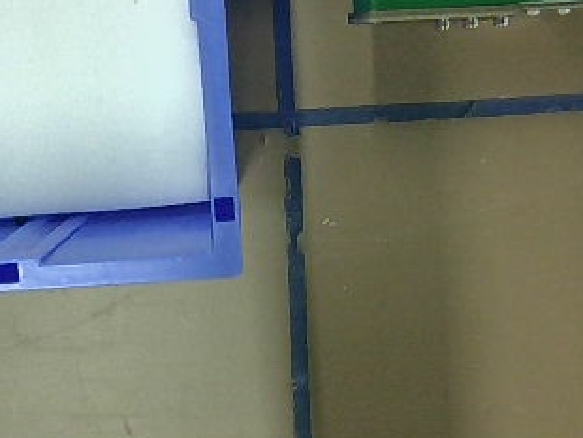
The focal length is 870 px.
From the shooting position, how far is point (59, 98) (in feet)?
1.50

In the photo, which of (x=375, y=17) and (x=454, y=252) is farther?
(x=454, y=252)

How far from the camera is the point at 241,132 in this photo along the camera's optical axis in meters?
0.50

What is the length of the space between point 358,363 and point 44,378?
18.8 centimetres

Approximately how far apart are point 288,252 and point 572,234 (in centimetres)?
16.5

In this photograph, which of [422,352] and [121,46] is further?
[422,352]

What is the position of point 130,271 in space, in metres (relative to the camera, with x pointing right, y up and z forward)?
(-0.069, -0.023, 0.368)

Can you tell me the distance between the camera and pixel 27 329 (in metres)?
0.51

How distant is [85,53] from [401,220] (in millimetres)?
204

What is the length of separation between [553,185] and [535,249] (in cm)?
3.9

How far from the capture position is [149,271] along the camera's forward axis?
369 mm

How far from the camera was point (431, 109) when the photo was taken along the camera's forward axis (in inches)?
19.92

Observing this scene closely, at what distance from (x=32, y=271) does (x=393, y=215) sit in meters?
0.23

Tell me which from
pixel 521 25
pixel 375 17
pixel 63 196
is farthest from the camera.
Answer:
pixel 521 25

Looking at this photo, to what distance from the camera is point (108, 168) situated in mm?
464

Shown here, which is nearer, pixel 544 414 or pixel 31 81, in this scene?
pixel 31 81

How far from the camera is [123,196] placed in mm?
465

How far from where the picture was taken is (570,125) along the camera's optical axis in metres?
0.51

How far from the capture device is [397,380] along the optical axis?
0.53 meters

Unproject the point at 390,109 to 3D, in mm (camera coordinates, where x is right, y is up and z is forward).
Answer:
(56, 63, 504)

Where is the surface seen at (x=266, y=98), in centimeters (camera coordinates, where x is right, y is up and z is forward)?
(-1.5, 6.9, 49.9)

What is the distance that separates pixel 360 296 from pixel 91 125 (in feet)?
0.61

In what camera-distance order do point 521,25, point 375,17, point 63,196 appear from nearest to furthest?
point 375,17 < point 63,196 < point 521,25
